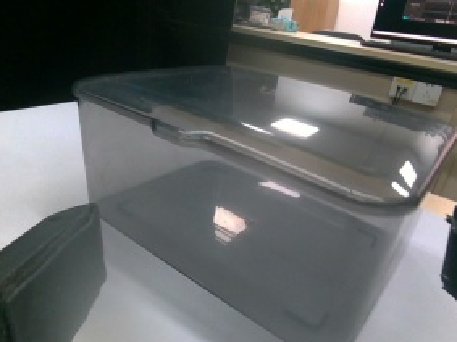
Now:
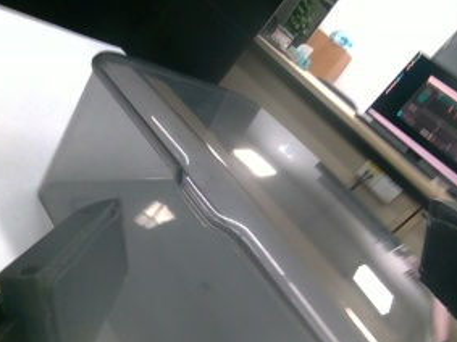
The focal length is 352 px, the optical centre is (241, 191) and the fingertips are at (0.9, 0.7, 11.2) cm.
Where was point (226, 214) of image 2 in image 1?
[192, 129]
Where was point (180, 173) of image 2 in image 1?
[153, 124]
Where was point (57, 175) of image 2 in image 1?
[95, 188]
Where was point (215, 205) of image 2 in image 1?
[181, 128]
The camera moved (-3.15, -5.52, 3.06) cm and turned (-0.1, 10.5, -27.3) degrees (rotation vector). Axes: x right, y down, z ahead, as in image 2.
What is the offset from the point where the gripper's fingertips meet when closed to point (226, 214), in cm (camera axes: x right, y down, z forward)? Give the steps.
Same point in image 1: (192, 129)
Lens distortion: small
Corrected for the turn = (192, 129) rotated by (0.1, -10.5, 27.3) degrees = (162, 95)
Parallax in y = 95 − 214 = -119 px
Pixels from centre = 95 − 191 = -96 px
Depth = (focal length × move down − pixels from centre × move ahead) ÷ parallax = (352 × (-5.52) − (-96) × 3.06) ÷ (-119) = (-1943.04 − (-293.76)) ÷ (-119) = -1649.28 ÷ (-119) = 13.9 cm
Right of the camera = (x − centre x) × depth ÷ focal length = (226 − 241) × 13.9 ÷ 352 = -0.6 cm
Down from the camera = (y − centre y) × depth ÷ focal length = (214 − 191) × 13.9 ÷ 352 = 0.9 cm
Offset = (right, down, depth) − fingertips = (-0.6, 0.9, 13.9) − (0.9, 0.7, 11.2) = (-1.5, 0.2, 2.7) cm
Is that point where the fingertips would close? no
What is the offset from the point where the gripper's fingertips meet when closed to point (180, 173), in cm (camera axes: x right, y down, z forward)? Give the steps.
Same point in image 1: (153, 124)
Lens distortion: small
Corrected for the turn = (153, 124) rotated by (0.1, -10.5, 27.3) degrees = (127, 69)
Parallax in y = 69 − 173 = -104 px
Pixels from centre = 69 − 191 = -122 px
Depth = (focal length × move down − pixels from centre × move ahead) ÷ parallax = (352 × (-5.52) − (-122) × 3.06) ÷ (-104) = (-1943.04 − (-373.32)) ÷ (-104) = -1569.72 ÷ (-104) = 15.1 cm
Right of the camera = (x − centre x) × depth ÷ focal length = (180 − 241) × 15.1 ÷ 352 = -2.6 cm
Down from the camera = (y − centre y) × depth ÷ focal length = (173 − 191) × 15.1 ÷ 352 = -0.8 cm
Offset = (right, down, depth) − fingertips = (-2.6, -0.8, 15.1) − (0.9, 0.7, 11.2) = (-3.5, -1.5, 3.9) cm
Is that point where the fingertips would close? no
